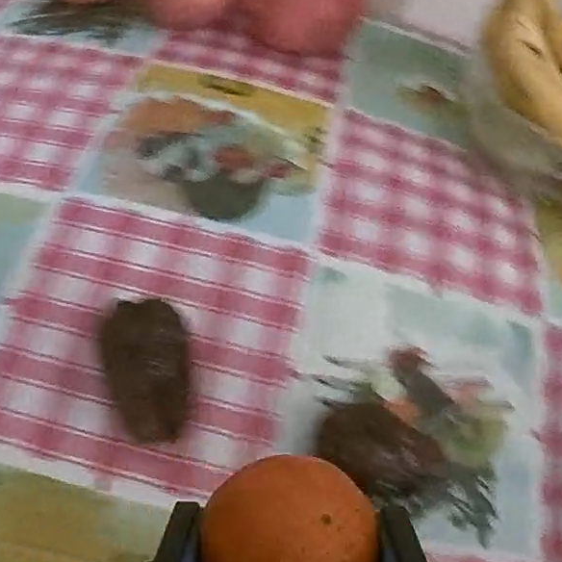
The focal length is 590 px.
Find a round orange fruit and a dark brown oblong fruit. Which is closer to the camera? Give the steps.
Round orange fruit: pixel (288, 544), depth: about 9.7 cm
Dark brown oblong fruit: pixel (148, 370), depth: about 20.5 cm
Comparison: 9.7 < 20.5
Closer: round orange fruit
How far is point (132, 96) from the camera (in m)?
0.295
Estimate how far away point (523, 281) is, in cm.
28.9
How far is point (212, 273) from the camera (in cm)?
25.7
